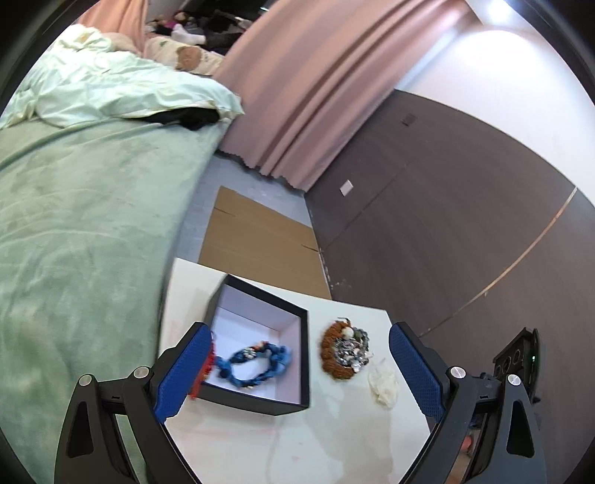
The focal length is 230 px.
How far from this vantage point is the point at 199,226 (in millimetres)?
934

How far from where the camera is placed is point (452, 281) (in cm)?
67.3

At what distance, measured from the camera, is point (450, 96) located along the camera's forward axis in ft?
2.826

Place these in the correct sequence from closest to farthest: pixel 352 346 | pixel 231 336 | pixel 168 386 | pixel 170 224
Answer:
1. pixel 168 386
2. pixel 231 336
3. pixel 170 224
4. pixel 352 346

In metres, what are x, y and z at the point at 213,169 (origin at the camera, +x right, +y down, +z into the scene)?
(-0.542, -0.563, 1.303)

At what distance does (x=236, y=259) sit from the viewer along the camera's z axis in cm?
95.2

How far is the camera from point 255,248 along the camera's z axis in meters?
1.072

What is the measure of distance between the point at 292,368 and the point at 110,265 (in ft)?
0.756

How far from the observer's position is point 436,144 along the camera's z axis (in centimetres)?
87.5

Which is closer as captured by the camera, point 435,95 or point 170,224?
point 170,224

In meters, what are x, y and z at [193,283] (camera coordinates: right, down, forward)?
(-0.127, 0.030, 0.253)

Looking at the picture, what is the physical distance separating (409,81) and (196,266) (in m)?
1.892

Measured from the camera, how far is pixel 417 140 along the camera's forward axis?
986 mm

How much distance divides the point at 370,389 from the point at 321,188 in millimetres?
1529

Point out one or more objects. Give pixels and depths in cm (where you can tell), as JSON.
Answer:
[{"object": "brown beaded bracelet", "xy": [333, 356]}, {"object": "blue beaded bracelet", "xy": [257, 363]}, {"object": "white desk", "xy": [298, 439], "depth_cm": 19.6}]

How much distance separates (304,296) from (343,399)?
0.172 metres

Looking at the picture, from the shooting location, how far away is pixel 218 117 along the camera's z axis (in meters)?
0.605

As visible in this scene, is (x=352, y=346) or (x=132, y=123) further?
(x=132, y=123)
